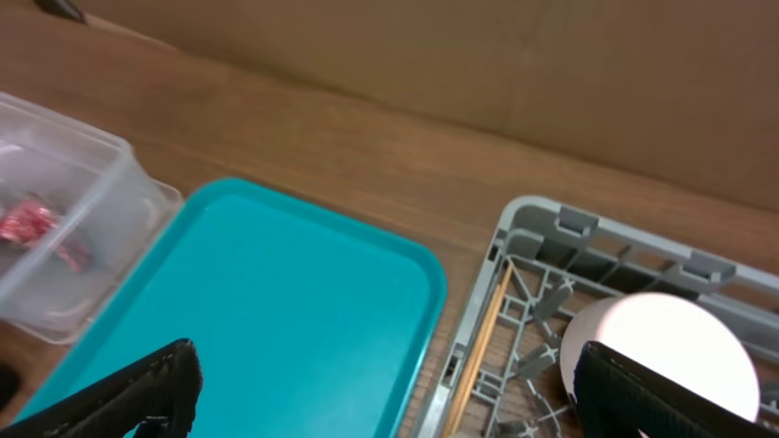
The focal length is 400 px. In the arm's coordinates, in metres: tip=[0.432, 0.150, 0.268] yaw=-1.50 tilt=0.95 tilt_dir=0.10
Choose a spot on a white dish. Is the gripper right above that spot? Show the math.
White dish: pixel (657, 347)
Going straight down, the gripper lands at: (400, 420)
Error right in the picture ≈ 0.171 m
Error up in the picture ≈ 0.039 m
Picture right, in the arm's axes = (cos(yaw), sin(yaw)) = (cos(-1.50), sin(-1.50)) = (0.071, -0.997)
Picture up, in the arm's axes = (-sin(yaw), cos(yaw)) = (0.997, 0.071)
Move = error right · picture right + error up · picture up = 0.171 · (0.071, -0.997) + 0.039 · (0.997, 0.071) = (0.051, -0.168) m
Target = tip + move = (0.432, 0.150) + (0.051, -0.168) = (0.483, -0.018) m
Distance to move = √(0.051² + (-0.168)²) = 0.176 m
Lined up (within 0.02 m)? 0.176 ≥ 0.02, so no
